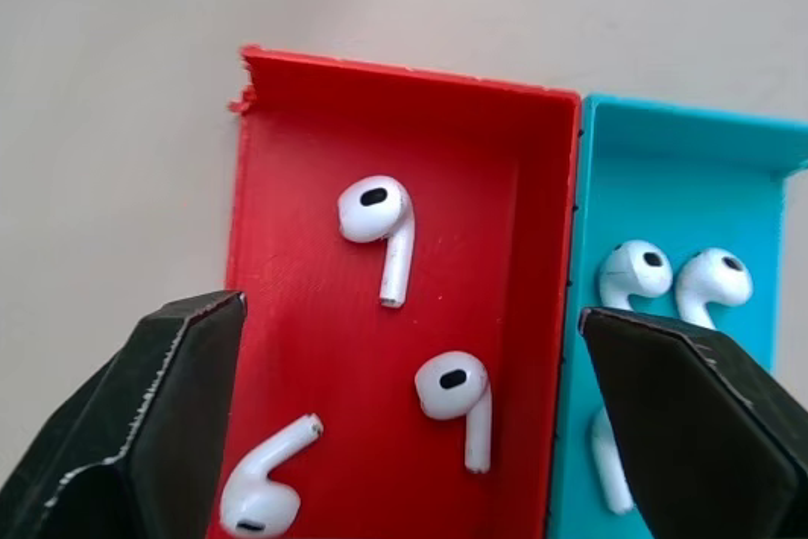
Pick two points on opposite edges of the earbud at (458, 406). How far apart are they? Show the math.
Actual size ~ 2.8 cm
Edges: (443, 355), (478, 471)
Apparent size = sqrt((478 - 443)**2 + (471 - 355)**2) = 121 px
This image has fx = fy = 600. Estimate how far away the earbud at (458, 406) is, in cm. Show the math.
Distance from the camera = focal length * actual size / apparent size = 600 * 2.8 / 121 = 13.9 cm
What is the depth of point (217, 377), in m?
0.09
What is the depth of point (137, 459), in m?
0.06
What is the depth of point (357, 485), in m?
0.14
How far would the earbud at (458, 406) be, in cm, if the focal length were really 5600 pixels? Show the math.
Distance from the camera = focal length * actual size / apparent size = 5600 * 2.8 / 121 = 129.6 cm
